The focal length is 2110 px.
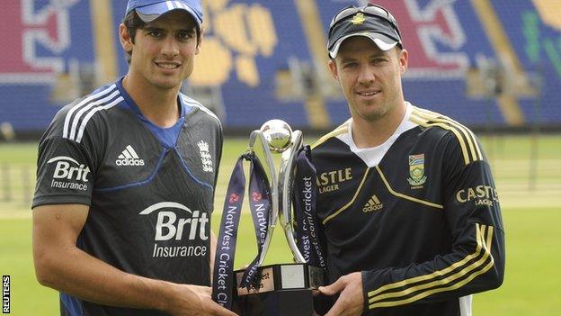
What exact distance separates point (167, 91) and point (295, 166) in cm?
56

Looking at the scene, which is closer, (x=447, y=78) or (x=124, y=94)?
(x=124, y=94)

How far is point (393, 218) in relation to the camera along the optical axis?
782 cm

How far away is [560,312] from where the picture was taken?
18344 millimetres

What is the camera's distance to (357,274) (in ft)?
25.0

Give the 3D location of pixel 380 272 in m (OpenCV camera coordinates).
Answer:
(0.36, 0.41, 7.61)

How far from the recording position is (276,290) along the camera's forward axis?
7352 millimetres

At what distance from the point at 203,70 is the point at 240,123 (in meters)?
3.62

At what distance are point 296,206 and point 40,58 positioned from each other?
217 feet

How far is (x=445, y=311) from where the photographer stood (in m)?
7.84

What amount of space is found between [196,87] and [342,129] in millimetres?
64994

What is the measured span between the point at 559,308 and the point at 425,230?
1123 centimetres

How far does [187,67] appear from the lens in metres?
7.96

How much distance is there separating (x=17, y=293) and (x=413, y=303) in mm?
12939

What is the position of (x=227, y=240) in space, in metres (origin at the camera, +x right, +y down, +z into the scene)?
(-0.19, 0.30, 7.77)

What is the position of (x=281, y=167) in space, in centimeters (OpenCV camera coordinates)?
(1, 3, 788)

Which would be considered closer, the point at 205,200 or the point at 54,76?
the point at 205,200

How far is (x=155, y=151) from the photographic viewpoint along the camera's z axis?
7922mm

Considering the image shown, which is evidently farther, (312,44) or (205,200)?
(312,44)

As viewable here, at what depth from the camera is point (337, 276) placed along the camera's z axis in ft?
26.9

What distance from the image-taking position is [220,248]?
7.73m
